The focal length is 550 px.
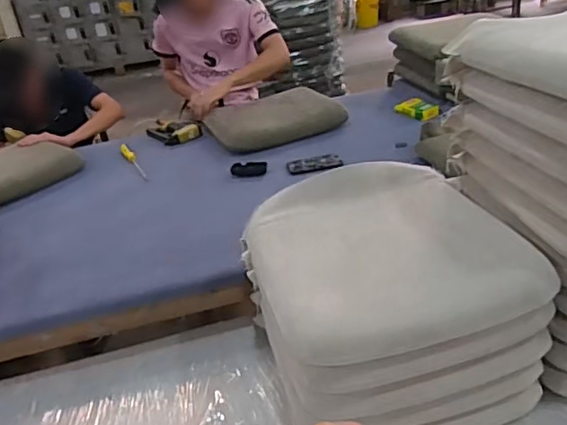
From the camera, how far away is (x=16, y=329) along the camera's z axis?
130.3cm

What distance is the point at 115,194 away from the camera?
1673mm

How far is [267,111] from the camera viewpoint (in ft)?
6.46

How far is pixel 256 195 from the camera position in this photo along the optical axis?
1.59 meters

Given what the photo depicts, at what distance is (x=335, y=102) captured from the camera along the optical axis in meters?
1.96

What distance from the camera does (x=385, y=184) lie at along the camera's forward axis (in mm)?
1135

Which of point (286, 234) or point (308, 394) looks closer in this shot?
point (308, 394)

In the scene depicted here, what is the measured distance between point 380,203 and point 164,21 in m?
1.51

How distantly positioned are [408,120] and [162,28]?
3.615ft

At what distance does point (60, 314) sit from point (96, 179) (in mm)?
559

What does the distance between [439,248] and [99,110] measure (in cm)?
163.8

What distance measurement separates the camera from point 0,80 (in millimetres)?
2078

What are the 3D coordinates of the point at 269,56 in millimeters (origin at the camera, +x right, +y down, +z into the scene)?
(-59, -642, 2280)

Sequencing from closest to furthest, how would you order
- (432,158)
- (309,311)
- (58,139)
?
1. (309,311)
2. (432,158)
3. (58,139)

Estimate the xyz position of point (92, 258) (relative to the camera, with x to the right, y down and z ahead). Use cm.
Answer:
(-48.5, 11.6, 139.9)

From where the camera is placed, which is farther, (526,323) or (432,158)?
(432,158)

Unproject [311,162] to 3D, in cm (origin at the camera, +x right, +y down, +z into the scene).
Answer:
(8.4, -15.2, 167.7)

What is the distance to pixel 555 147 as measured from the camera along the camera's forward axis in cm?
84.5

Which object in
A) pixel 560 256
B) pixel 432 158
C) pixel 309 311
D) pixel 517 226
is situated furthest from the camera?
pixel 432 158

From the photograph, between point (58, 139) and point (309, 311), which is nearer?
point (309, 311)

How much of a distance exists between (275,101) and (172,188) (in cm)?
58.9

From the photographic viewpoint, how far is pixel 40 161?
1789 mm

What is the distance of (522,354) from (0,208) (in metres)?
1.45
